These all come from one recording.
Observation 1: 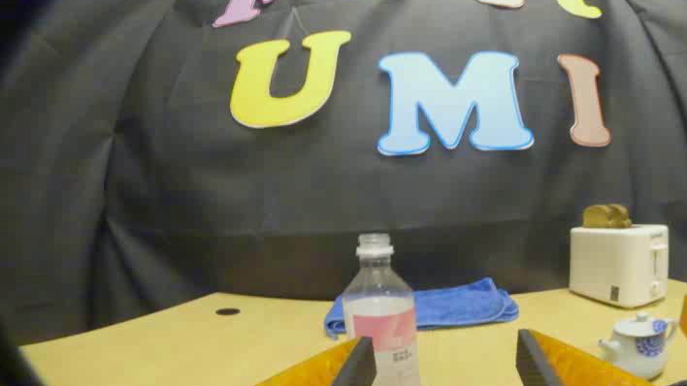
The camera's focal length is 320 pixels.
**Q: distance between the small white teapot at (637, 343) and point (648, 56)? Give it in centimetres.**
108.9 centimeters.

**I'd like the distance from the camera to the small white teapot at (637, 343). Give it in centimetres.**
16.1 centimeters.

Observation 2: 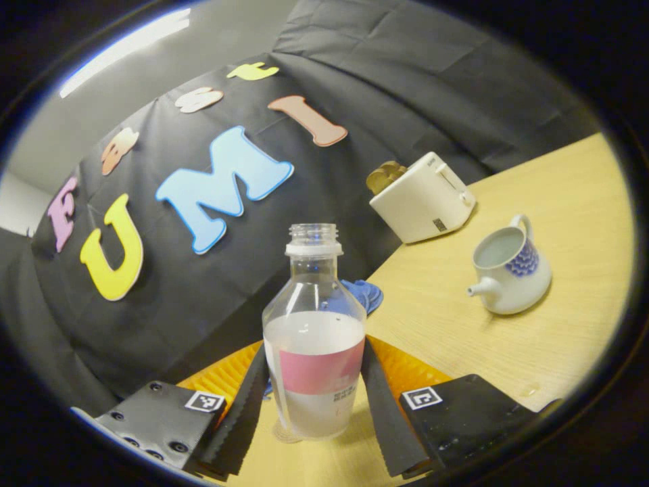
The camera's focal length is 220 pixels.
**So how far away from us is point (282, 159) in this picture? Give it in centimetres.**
60.0 centimeters.

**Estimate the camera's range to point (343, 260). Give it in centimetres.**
59.8 centimeters.

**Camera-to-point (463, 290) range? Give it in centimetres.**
24.6 centimeters.

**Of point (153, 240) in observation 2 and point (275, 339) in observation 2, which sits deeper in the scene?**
Point (153, 240) in observation 2.

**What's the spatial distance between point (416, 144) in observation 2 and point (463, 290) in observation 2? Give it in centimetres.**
63.2 centimeters.

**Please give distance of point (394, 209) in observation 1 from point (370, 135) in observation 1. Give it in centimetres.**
21.3 centimeters.

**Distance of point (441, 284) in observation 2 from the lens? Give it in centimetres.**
30.2 centimeters.

